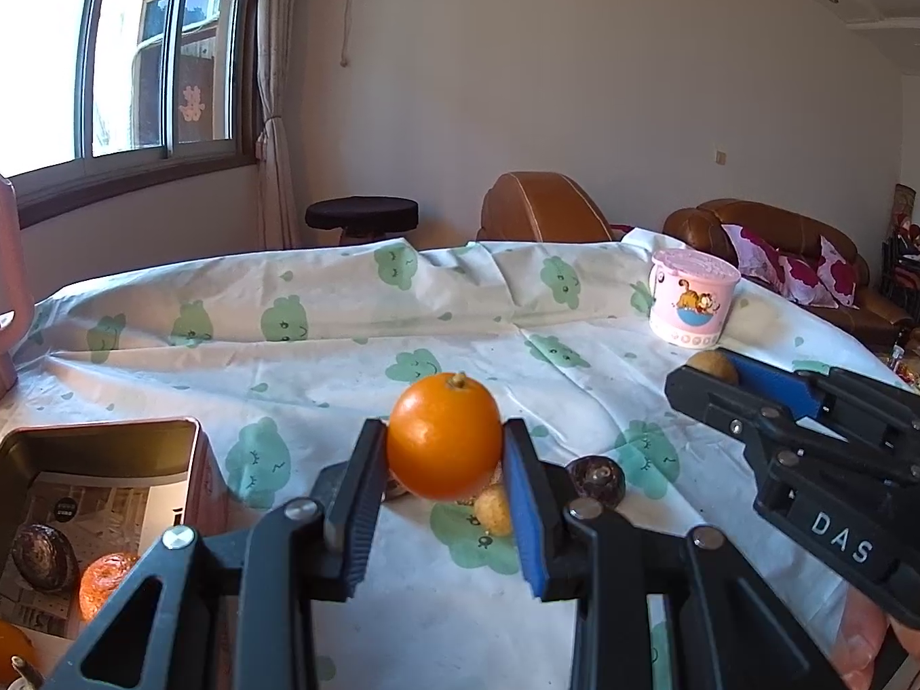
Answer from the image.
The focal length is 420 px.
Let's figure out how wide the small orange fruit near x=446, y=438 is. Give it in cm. 3.2 cm.
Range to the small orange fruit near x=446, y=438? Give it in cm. 10.6 cm.
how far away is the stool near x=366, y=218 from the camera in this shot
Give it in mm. 1942 mm.
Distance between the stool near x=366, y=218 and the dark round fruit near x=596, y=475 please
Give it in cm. 190.2 cm.
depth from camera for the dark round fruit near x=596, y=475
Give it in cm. 19.5 cm.
